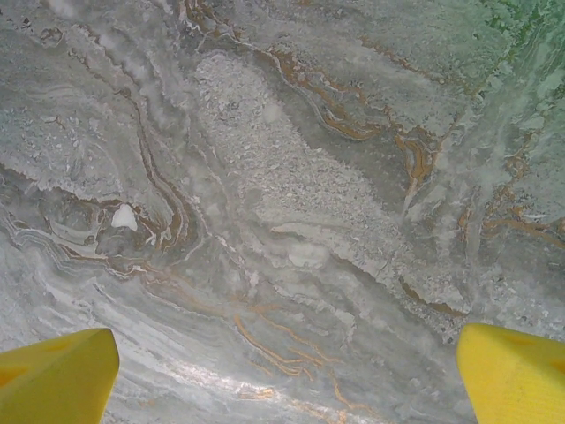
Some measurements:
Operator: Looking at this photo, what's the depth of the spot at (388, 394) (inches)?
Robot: 7.7 in.
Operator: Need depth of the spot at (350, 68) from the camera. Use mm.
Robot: 209 mm.
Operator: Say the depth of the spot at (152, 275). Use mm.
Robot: 235 mm.
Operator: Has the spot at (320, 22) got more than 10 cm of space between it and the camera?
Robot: Yes.
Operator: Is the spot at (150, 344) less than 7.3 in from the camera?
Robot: No.
